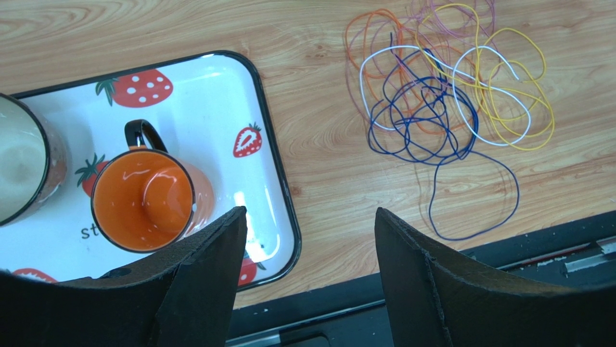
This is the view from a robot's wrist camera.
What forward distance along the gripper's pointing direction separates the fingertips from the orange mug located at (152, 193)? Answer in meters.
0.121 meters
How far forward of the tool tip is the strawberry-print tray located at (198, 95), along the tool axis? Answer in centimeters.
21.9 centimeters
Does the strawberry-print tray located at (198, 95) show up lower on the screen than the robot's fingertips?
No
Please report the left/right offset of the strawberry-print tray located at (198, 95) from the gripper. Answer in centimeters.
Left: 13.3 centimeters
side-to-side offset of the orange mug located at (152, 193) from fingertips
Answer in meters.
Left: 0.175 meters
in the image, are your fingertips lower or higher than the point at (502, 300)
Higher
